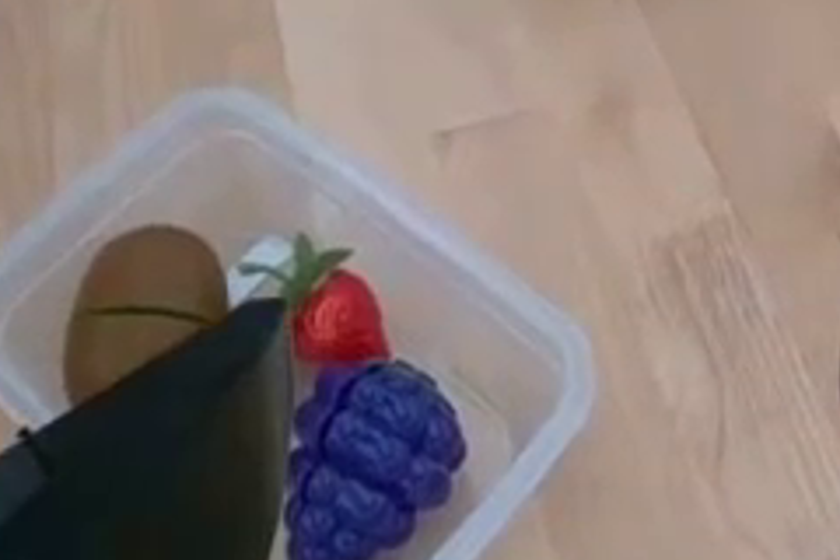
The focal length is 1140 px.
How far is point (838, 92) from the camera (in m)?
0.419
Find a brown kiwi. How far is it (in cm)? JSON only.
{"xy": [152, 271], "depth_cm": 34.4}
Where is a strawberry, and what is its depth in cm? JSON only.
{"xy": [337, 337], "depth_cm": 35.0}
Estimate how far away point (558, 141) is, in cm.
41.7
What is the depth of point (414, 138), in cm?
42.3
